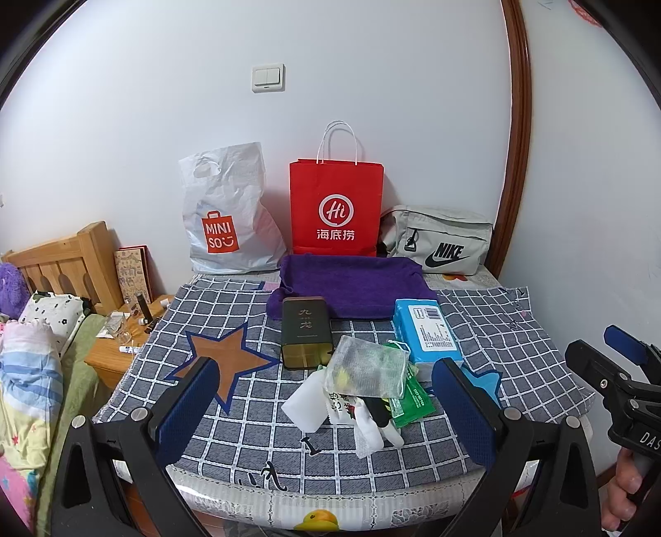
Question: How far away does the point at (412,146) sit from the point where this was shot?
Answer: 24.7 in

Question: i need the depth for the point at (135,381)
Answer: 12.8 in

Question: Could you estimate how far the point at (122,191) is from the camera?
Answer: 24.5 in

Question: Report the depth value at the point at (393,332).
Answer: 19.0 in

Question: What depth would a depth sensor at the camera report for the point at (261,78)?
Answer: 19.4 in

